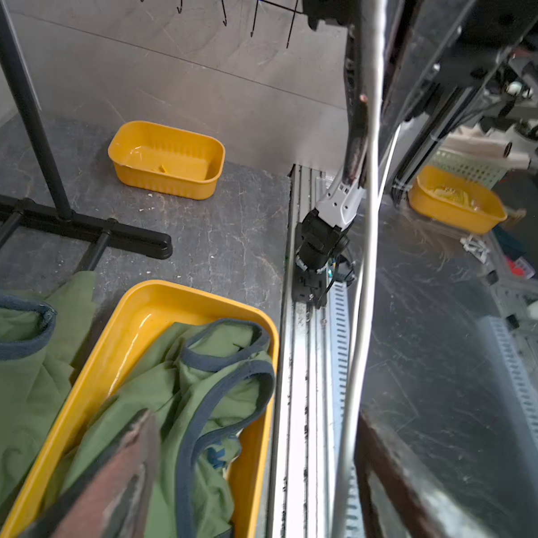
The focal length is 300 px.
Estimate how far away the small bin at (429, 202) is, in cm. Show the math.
Actual size ≈ 25.1 cm
Opposite edges: (414, 185), (504, 219)
Size in pixels = √((504 - 414)² + (219 - 185)²) = 96 px
Depth = focal length · actual size / size in pixels = 300 · 25.1 / 96 = 78.4 cm
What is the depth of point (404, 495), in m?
0.06
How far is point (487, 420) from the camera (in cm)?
53.4
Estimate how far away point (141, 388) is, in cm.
37.8
